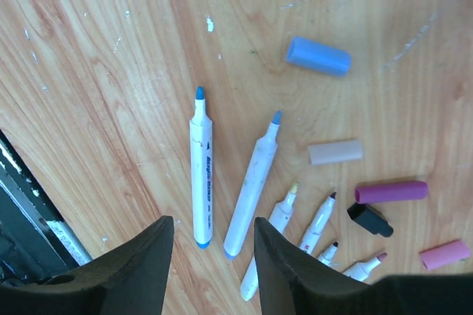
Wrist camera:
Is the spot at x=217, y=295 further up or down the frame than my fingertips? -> The spot at x=217, y=295 is further down in the frame.
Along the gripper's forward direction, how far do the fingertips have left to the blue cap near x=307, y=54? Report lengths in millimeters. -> Looks like 63mm.
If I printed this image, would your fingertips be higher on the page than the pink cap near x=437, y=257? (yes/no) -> Yes.
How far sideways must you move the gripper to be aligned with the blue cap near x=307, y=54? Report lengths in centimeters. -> Around 4.6cm right.
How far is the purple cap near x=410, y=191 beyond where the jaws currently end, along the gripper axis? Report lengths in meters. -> Close to 0.039m.
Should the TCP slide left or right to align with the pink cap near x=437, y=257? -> Should be right.
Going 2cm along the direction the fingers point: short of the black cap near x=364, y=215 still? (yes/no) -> yes
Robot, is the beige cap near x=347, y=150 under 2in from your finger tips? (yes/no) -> no
